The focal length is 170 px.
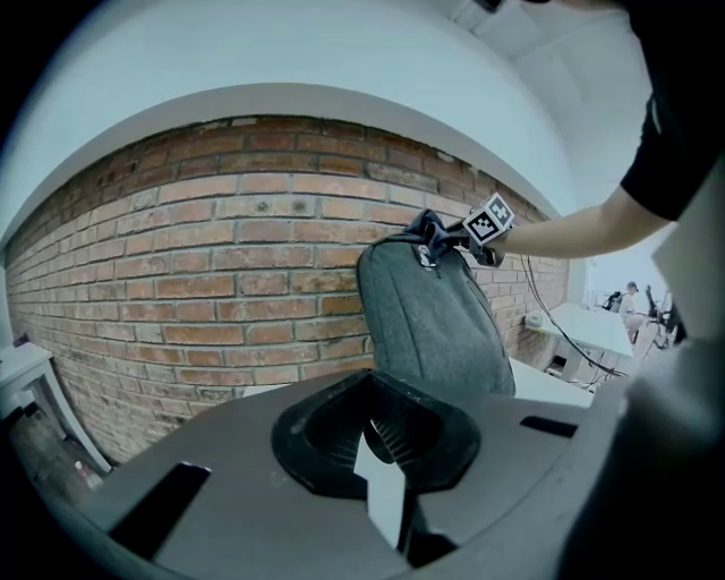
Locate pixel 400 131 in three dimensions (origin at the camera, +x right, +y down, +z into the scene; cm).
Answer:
(9.1, -41.5, 35.4)

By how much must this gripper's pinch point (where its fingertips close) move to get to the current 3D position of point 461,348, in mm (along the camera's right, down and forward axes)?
(136, 38, 120)

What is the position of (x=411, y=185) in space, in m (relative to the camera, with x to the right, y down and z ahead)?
(0.132, -0.298, 0.441)

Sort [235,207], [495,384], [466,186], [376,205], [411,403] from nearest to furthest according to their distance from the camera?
[411,403]
[495,384]
[235,207]
[376,205]
[466,186]

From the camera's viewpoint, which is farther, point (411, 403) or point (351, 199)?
point (351, 199)

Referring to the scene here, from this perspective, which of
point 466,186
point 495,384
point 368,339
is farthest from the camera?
point 466,186

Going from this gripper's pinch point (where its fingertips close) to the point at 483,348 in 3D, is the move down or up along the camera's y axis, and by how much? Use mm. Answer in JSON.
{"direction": "down", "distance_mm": 44}

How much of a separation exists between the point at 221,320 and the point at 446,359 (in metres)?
0.466

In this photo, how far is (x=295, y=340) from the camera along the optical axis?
38.7 cm

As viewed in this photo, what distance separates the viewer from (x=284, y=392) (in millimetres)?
76

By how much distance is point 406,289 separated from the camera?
29.7cm

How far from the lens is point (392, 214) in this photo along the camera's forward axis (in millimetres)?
434

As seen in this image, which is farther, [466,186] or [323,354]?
[466,186]

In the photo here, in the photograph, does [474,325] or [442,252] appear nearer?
[474,325]

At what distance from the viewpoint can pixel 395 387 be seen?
0.268 feet

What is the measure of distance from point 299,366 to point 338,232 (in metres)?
0.350

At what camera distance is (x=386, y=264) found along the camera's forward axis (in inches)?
13.01

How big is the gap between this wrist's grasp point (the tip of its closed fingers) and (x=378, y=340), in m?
0.140

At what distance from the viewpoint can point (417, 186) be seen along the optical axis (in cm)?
44.7

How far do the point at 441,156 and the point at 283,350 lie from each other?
29.69 inches

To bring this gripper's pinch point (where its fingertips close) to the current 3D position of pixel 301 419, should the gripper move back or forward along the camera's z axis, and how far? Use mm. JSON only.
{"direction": "back", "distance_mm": 55}

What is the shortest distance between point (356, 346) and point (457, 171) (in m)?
0.667

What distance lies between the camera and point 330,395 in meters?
0.073

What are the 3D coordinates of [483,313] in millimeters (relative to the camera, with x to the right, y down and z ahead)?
(221, 48, 284)

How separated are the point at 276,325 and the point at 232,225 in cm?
25.2

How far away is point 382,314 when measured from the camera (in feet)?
0.860

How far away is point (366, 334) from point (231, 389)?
39.8 cm
